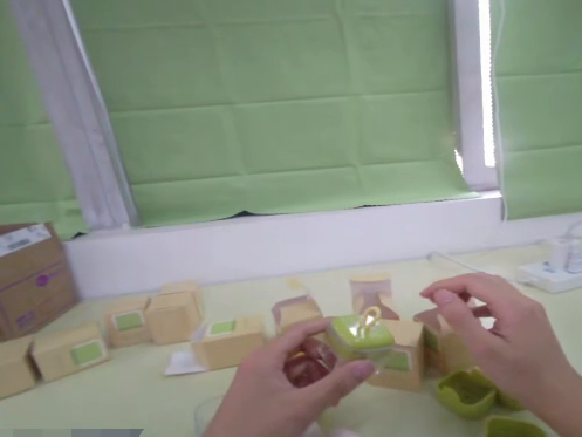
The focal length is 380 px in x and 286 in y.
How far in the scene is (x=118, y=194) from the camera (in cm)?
80.9

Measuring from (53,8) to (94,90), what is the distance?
0.573ft

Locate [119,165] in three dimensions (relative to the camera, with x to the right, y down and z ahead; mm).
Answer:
(-350, -148, 839)

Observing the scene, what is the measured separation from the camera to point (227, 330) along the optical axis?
478 mm

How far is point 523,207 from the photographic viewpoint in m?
0.711

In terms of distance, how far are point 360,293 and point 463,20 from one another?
2.377ft

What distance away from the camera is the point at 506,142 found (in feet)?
2.258

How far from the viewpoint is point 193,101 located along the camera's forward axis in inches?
31.04

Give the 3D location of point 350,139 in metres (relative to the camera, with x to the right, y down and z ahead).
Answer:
(0.130, -0.226, 0.797)

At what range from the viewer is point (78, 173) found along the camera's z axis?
794mm

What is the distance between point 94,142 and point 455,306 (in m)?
0.747

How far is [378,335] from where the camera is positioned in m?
0.292

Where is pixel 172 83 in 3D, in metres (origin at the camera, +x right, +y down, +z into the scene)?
(-0.233, -0.360, 0.780)

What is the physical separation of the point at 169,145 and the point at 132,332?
0.486m

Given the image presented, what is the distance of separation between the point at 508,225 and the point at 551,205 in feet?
0.337

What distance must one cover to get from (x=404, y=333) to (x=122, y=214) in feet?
2.120

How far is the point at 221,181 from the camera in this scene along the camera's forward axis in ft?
2.797

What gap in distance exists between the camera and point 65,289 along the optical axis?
2.463ft

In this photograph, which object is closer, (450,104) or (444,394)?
(444,394)

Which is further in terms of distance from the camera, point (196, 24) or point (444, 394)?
point (196, 24)
